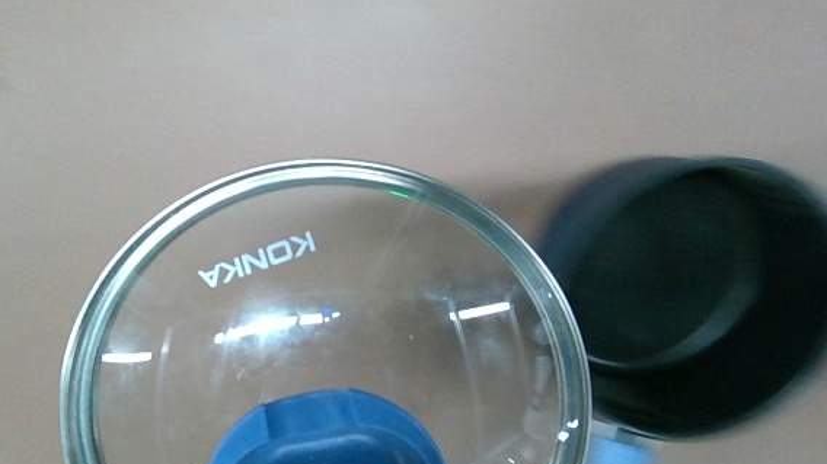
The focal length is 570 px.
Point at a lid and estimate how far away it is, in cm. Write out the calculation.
Position in the image: (300, 277)
Edge pixels: (68, 343), (583, 354)
Size in pixels = √((583 - 68)² + (354 - 343)²) = 515 px
True size ≈ 16.4 cm
Depth = focal length × true size / size in pixels = 570 × 16.4 / 515 = 18.2 cm
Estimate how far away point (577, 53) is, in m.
0.356
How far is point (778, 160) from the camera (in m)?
0.369
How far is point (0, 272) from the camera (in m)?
0.422
